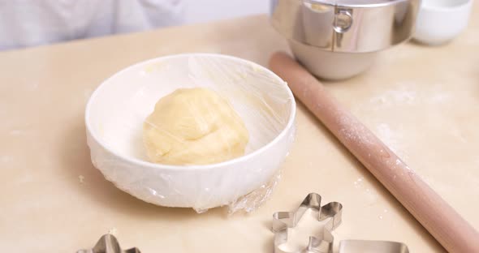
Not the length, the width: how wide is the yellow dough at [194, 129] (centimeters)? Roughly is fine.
10
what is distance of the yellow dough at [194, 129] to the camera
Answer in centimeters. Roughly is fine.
70
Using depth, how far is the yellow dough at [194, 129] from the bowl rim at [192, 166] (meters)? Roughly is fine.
0.07
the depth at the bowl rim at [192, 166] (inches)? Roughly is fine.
25
